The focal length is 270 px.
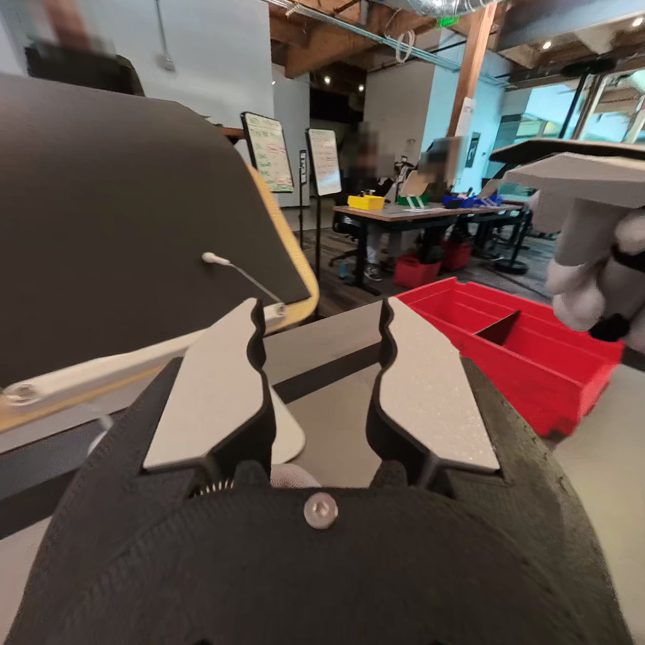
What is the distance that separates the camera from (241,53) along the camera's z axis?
3.550 meters

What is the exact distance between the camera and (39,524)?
26.1 centimetres

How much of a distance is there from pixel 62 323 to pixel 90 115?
24.5 cm

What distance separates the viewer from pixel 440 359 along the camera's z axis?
88mm

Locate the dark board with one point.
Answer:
[139,226]

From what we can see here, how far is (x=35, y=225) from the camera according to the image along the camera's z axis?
216 mm

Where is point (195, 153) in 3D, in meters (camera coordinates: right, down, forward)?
(-0.151, -0.201, 0.323)

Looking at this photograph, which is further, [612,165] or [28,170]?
[28,170]

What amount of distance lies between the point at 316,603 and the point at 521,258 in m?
4.833

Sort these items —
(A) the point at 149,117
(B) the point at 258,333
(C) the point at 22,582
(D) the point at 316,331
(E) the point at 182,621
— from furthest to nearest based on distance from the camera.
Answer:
(D) the point at 316,331, (A) the point at 149,117, (C) the point at 22,582, (B) the point at 258,333, (E) the point at 182,621

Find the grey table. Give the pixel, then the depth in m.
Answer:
(331, 408), 0.396 m

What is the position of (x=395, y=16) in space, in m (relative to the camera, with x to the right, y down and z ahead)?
(1.073, -4.516, 3.991)

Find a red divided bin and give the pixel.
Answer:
(523,352)

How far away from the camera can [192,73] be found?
334.7 cm

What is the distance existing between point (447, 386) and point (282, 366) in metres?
0.416

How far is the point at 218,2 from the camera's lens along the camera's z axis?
323.1 cm

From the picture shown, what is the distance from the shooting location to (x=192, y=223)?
11.17 inches

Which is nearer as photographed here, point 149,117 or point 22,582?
point 22,582

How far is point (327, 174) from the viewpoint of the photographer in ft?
5.074

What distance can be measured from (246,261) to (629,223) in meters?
0.290
